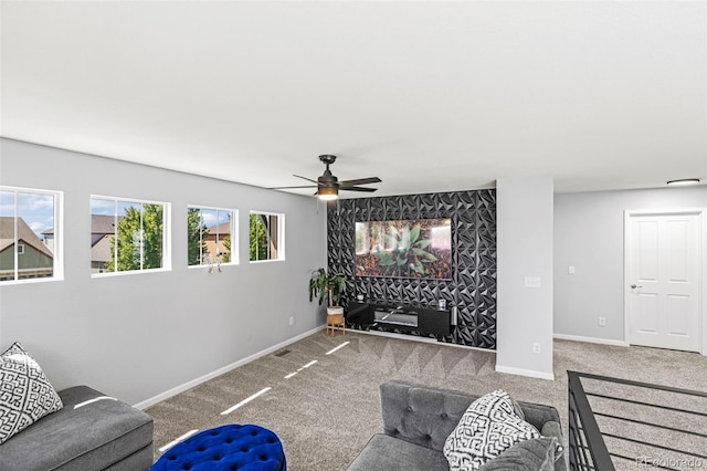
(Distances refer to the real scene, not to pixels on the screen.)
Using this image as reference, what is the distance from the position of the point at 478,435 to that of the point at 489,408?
0.16 meters

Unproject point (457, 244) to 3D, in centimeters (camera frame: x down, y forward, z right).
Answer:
(15, 548, 167)

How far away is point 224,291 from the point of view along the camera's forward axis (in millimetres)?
4336

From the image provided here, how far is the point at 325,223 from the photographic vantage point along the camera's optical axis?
6.53 meters

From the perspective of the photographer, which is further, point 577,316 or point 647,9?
point 577,316

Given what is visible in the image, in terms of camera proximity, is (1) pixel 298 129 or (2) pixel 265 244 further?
(2) pixel 265 244

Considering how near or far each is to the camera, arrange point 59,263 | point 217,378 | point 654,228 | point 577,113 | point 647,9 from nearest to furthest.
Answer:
point 647,9, point 577,113, point 59,263, point 217,378, point 654,228

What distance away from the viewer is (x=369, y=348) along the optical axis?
523cm

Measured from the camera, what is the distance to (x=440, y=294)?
18.3 feet

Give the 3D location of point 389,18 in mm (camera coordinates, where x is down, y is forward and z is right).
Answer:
(-736, 1161, 122)

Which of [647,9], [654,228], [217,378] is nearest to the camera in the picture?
[647,9]

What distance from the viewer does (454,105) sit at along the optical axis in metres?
1.93

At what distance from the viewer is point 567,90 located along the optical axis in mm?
1718

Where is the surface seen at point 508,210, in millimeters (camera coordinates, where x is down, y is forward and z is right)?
(-318, 4379, 1984)

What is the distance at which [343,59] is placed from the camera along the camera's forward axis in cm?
143

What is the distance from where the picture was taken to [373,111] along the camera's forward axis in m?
2.01

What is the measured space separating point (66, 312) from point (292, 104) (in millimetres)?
2635

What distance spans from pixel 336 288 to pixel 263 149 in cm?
380

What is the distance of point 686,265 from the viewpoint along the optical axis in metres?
5.01

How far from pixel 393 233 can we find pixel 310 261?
1.54 m

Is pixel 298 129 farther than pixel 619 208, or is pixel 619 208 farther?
pixel 619 208

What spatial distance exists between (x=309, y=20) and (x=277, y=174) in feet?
9.24

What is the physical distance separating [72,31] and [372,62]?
112 centimetres
